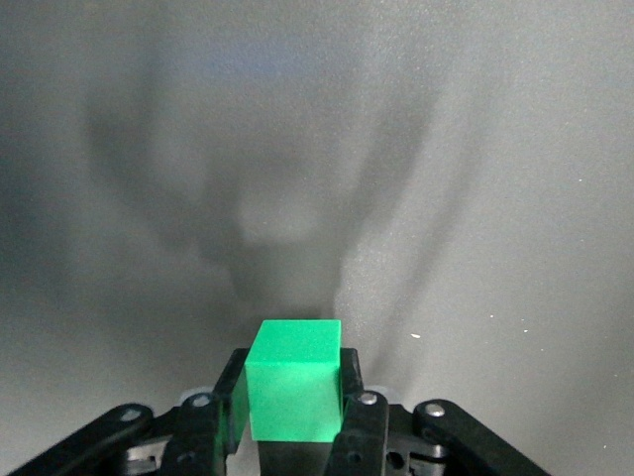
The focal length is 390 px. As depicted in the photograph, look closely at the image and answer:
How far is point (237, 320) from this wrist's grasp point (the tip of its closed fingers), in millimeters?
53

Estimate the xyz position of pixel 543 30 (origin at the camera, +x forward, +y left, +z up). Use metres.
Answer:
(0.155, -0.091, 0.086)

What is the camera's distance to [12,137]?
0.164 m

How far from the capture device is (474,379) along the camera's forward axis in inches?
8.63

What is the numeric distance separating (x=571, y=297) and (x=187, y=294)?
7.87 inches

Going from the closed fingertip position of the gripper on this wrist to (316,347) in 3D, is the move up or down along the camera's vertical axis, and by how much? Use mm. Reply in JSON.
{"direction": "up", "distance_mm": 22}

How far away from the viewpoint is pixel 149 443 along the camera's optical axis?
0.106 m

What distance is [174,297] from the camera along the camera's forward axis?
0.194 metres

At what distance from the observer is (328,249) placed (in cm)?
18.7

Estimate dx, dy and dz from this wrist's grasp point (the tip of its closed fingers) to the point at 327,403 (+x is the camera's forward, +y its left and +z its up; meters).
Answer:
(-0.023, -0.013, 0.003)

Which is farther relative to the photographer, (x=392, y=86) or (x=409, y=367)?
(x=409, y=367)

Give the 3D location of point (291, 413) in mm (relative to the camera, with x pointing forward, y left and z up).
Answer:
(143, 11, -64)

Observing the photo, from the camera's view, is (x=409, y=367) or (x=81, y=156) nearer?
(x=81, y=156)

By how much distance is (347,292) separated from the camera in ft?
0.643

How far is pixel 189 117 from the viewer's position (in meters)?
0.163

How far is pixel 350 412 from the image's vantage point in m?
0.111

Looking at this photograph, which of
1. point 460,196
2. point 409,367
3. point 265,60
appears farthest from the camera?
point 409,367

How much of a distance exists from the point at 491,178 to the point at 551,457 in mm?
194

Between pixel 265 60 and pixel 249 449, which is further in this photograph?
pixel 249 449

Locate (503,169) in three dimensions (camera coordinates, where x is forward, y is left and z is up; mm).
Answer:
(176, -84, 34)

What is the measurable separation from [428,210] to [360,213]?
33mm

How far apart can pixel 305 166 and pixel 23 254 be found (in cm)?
14.3

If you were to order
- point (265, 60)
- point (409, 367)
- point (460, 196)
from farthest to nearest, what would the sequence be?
1. point (409, 367)
2. point (460, 196)
3. point (265, 60)

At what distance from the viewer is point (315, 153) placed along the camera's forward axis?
170mm

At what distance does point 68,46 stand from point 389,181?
144mm

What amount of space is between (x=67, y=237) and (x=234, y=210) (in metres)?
0.081

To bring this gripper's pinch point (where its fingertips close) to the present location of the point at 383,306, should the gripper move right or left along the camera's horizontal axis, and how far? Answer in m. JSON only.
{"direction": "right", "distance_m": 0.044}
